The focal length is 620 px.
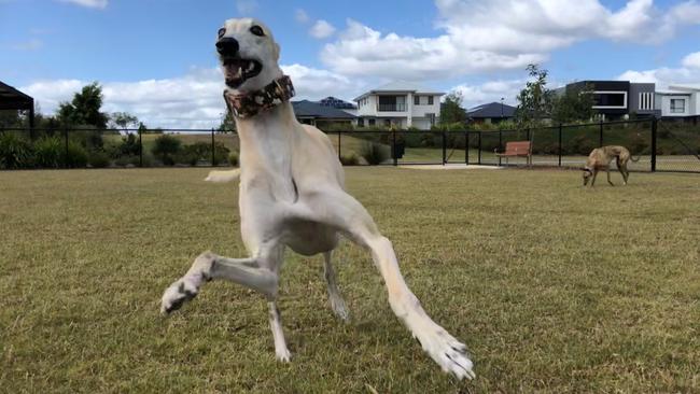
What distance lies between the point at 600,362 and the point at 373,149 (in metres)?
27.3

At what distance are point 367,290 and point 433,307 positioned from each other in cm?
61

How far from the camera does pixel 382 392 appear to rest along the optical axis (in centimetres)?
269

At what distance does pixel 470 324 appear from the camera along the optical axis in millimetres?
3633

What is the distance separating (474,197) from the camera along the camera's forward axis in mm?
11320

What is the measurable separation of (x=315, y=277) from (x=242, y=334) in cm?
138

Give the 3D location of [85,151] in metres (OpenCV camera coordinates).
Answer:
(-11.23, -1.94, 26.50)

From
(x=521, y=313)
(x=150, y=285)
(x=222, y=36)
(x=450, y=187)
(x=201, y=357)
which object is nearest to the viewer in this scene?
(x=222, y=36)

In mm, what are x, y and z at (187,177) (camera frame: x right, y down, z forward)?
(-4782, -588, 18406)

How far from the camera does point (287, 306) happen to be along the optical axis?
4059mm

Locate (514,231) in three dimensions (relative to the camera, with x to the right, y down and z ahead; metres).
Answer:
(1.86, 0.40, 7.07)

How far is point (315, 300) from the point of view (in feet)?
13.8

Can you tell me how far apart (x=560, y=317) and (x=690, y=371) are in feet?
3.13

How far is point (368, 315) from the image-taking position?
12.6ft

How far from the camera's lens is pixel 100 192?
1268 centimetres

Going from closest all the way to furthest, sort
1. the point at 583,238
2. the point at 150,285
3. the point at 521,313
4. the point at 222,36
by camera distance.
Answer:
the point at 222,36 < the point at 521,313 < the point at 150,285 < the point at 583,238

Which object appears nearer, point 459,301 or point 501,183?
point 459,301

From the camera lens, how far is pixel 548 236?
676 cm

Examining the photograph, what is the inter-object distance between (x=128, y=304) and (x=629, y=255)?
422 cm

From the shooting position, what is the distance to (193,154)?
29.5 metres

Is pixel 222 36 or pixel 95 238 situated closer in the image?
pixel 222 36

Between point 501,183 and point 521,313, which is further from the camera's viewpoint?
point 501,183

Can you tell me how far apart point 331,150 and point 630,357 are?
1.80 m
